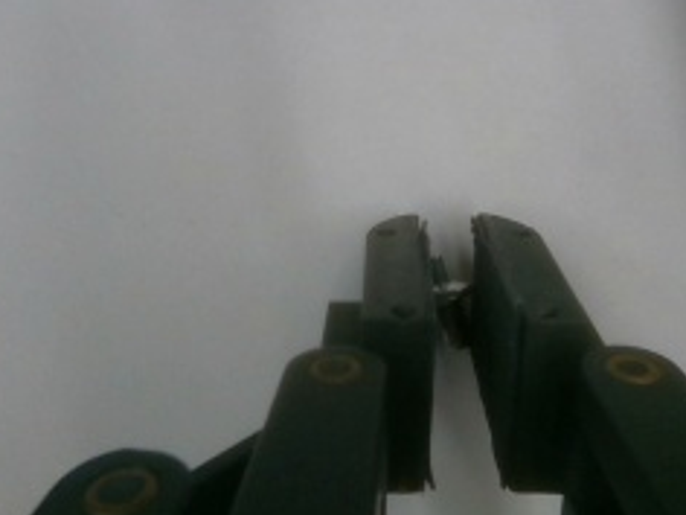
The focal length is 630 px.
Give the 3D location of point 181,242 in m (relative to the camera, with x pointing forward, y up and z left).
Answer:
(0.114, 0.003, 0.028)

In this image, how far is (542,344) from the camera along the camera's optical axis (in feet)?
0.219

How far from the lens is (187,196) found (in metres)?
0.114

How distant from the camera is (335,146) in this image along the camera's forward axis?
0.112m

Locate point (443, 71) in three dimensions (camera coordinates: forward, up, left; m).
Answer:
(0.111, 0.033, -0.018)

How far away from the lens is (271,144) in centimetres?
11.3

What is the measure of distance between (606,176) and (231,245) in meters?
0.067

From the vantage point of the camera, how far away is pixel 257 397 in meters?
0.112

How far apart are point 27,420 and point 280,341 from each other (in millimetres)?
46

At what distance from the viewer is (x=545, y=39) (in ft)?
0.359

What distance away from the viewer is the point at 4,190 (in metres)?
0.118

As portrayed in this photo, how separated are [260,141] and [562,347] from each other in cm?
6.8

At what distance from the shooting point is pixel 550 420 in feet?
0.229

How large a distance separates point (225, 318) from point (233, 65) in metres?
0.045

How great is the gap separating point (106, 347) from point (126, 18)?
60mm

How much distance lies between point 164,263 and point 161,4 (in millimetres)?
48

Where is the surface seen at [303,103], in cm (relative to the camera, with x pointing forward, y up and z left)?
(11.3, 2.8, 0.7)

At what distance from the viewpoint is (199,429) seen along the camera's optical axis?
0.112m
